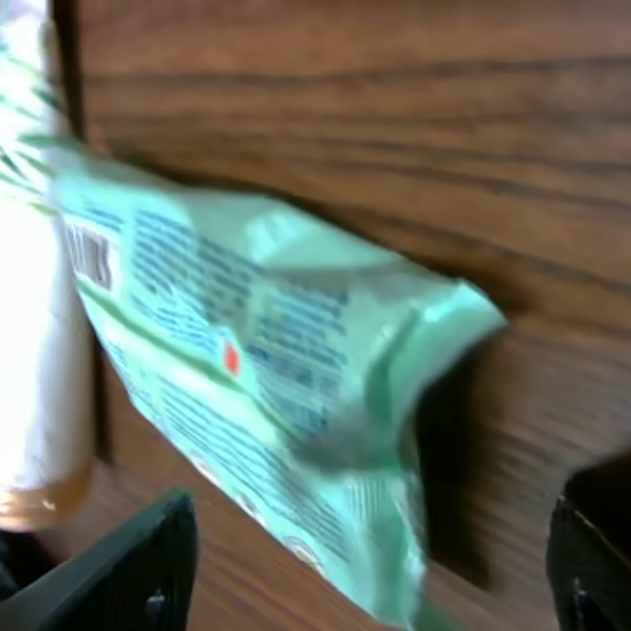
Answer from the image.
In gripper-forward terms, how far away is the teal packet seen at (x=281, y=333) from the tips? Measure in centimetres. 1.4
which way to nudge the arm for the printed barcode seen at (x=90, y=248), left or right left
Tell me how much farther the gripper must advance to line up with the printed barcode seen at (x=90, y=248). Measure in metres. 0.059
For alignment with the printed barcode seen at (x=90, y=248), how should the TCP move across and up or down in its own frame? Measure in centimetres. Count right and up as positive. -6.8, 2.9
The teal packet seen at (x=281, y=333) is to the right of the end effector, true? No.
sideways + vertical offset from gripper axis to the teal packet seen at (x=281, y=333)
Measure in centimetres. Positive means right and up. -1.5, 2.8
